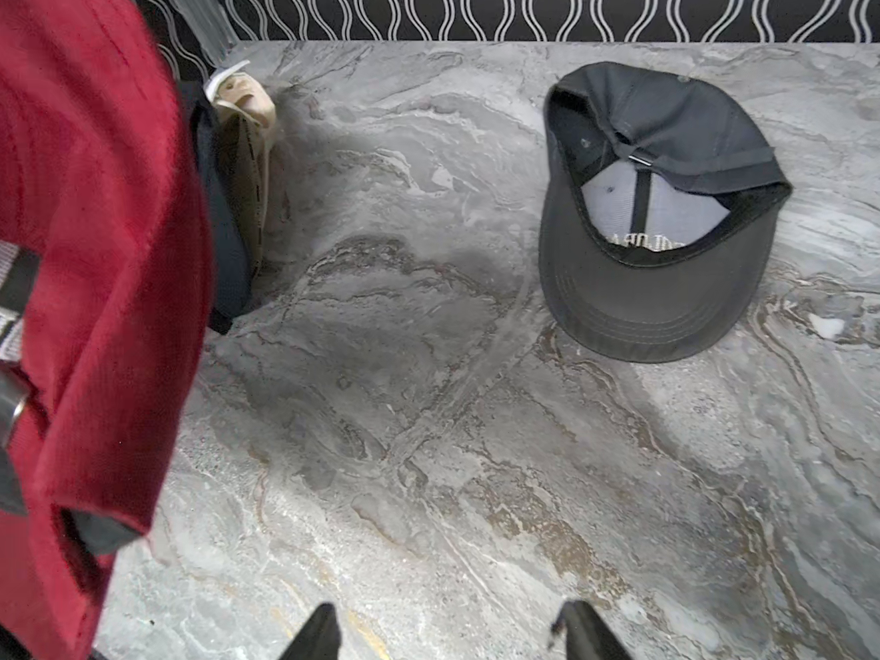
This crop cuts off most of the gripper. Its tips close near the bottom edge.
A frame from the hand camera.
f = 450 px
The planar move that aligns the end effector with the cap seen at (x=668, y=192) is 17.9 cm to the right and 4.7 cm up.
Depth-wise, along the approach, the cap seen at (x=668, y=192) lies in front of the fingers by 34.5 cm.
